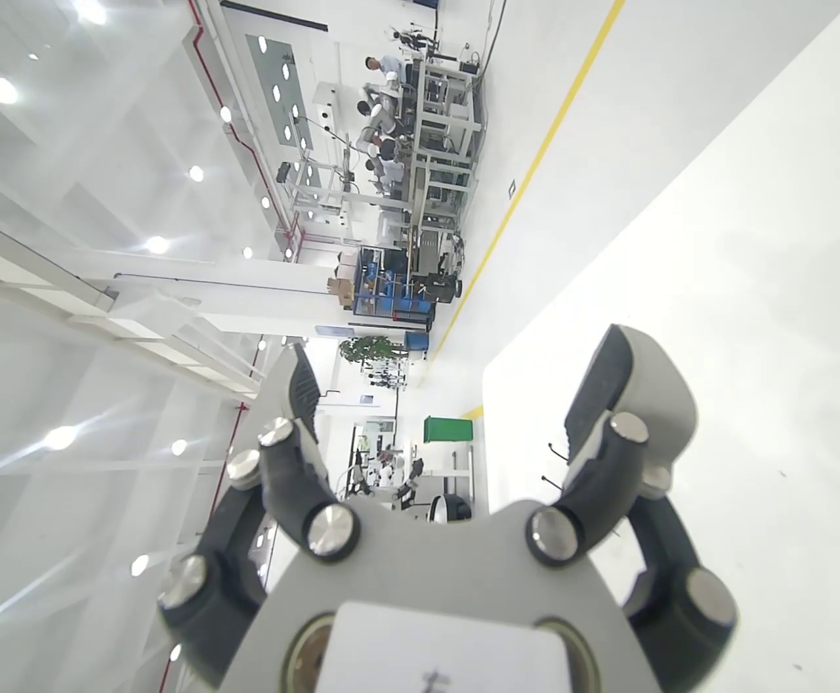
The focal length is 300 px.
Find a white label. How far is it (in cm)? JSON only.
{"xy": [380, 648], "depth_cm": 4.4}
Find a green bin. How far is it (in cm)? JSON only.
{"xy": [436, 429], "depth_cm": 287.3}
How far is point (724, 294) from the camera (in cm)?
23.4
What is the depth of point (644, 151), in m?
1.19
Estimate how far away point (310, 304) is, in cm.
563.9
